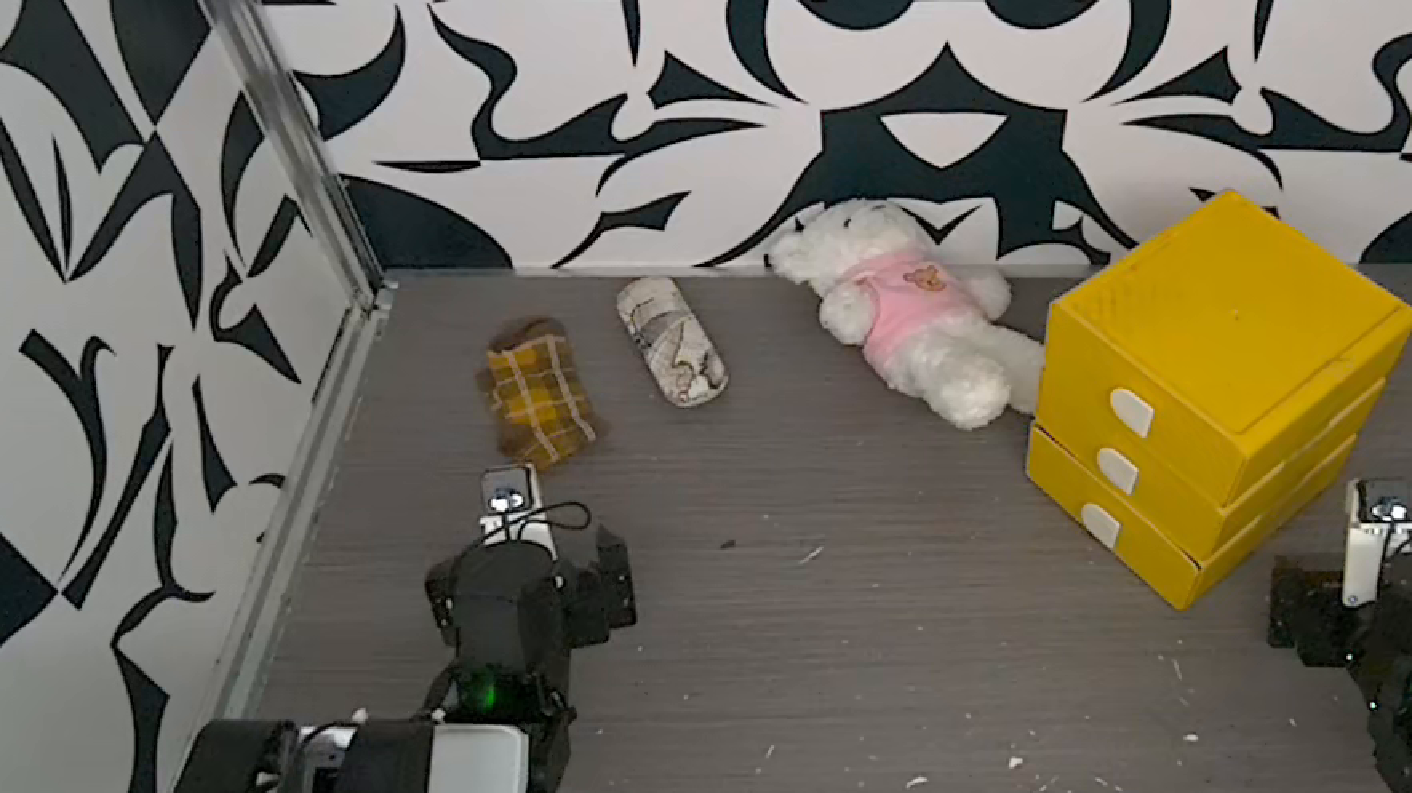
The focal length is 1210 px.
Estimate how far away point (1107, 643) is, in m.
0.98
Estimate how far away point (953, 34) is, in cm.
106.6
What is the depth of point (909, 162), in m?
1.17
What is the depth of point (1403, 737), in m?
0.74
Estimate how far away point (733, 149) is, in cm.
115.8
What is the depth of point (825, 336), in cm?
106.3
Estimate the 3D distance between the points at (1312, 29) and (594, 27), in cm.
62.9
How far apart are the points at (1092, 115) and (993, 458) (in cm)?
33.8
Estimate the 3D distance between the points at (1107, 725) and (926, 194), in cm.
54.2
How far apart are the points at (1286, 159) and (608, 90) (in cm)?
65.0
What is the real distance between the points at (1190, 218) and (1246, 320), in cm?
11.5
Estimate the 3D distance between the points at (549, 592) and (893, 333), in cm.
42.6
